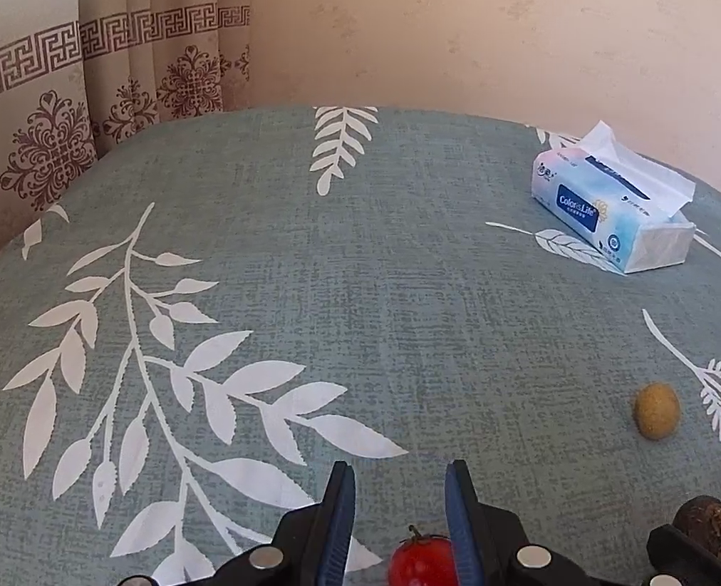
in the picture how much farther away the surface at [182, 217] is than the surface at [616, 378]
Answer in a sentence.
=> I'd say 10.6 centimeters.
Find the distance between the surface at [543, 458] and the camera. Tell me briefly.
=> Close to 17.0 centimeters.
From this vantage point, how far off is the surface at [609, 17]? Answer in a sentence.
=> The surface at [609, 17] sits about 81.5 centimeters away.
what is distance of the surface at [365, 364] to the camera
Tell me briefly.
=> 20.7 centimeters, roughly.
